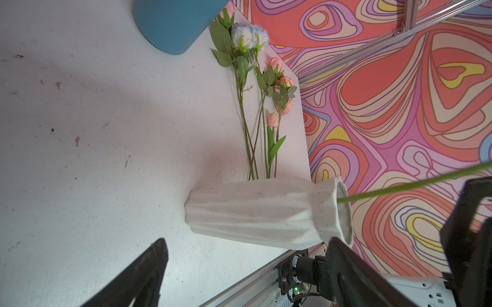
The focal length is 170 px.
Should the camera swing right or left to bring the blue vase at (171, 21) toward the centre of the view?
Left

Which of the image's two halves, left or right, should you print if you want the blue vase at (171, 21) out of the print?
Right

